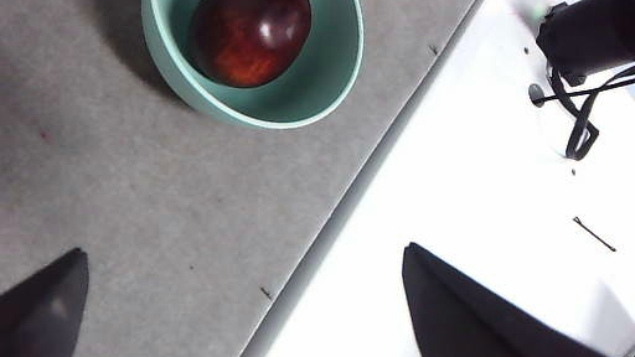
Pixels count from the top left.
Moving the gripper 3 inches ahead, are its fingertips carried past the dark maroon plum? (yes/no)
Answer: no
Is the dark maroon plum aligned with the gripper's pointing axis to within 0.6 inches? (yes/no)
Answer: no
